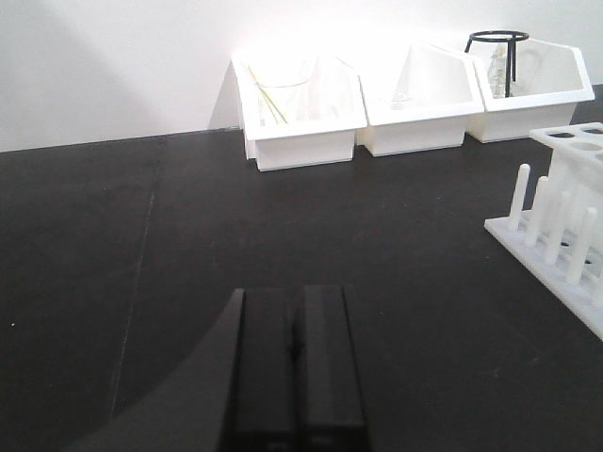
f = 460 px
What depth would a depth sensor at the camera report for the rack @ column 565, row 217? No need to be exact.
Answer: ~38 centimetres.
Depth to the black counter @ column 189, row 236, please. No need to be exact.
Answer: ~49 centimetres.
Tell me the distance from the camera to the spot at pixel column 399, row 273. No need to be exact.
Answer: ~41 centimetres.
